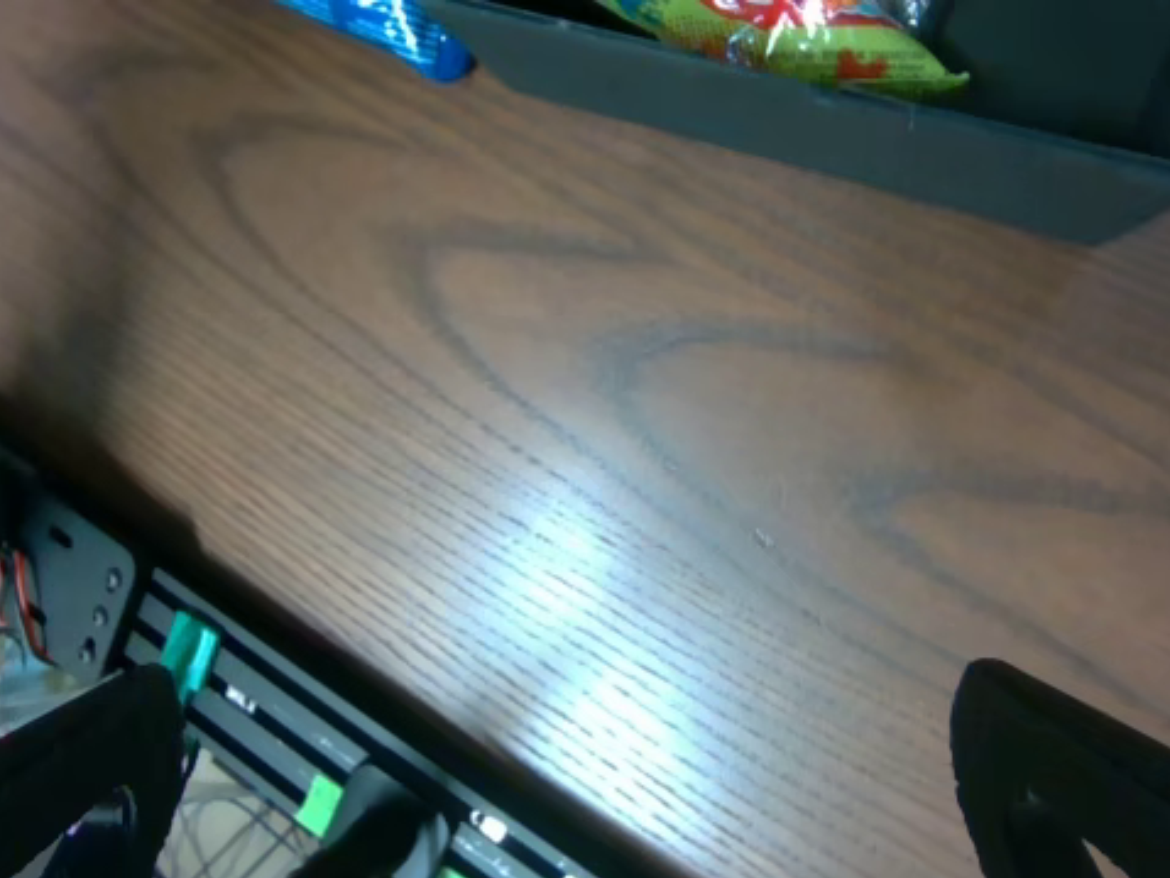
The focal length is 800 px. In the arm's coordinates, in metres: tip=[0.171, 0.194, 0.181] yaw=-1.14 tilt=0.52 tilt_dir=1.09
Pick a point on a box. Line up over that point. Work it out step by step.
Box: pixel (1065, 150)
Spot straight below the gripper: (743, 524)
Error right in the image ≈ 0.077 m
Error up in the image ≈ 0.097 m
Image right, in the arm's axes = (cos(yaw), sin(yaw)) = (cos(-1.14), sin(-1.14)) = (0.418, -0.909)
Image up, in the arm's axes = (-sin(yaw), cos(yaw)) = (0.909, 0.418)
Move = error right · image right + error up · image up = 0.077 · (0.418, -0.909) + 0.097 · (0.909, 0.418) = (0.120, -0.029) m
Goal = tip + move = (0.171, 0.194) + (0.120, -0.029) = (0.291, 0.165) m
Distance to move = √(0.120² + (-0.029)²) = 0.123 m
Lined up already (within 0.02 m)? 0.123 ≥ 0.02, so no
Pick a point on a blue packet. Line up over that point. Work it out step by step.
Blue packet: pixel (419, 45)
Spot straight below the gripper: (743, 524)
Error right in the image ≈ -0.115 m
Error up in the image ≈ 0.172 m
Image right, in the arm's axes = (cos(yaw), sin(yaw)) = (cos(-1.14), sin(-1.14)) = (0.418, -0.909)
Image up, in the arm's axes = (-sin(yaw), cos(yaw)) = (0.909, 0.418)
Move = error right · image right + error up · image up = -0.115 · (0.418, -0.909) + 0.172 · (0.909, 0.418) = (0.108, 0.176) m
Goal = tip + move = (0.171, 0.194) + (0.108, 0.176) = (0.279, 0.370) m
Distance to move = √(0.108² + 0.176²) = 0.206 m
Lined up already (within 0.02 m)? 0.206 ≥ 0.02, so no
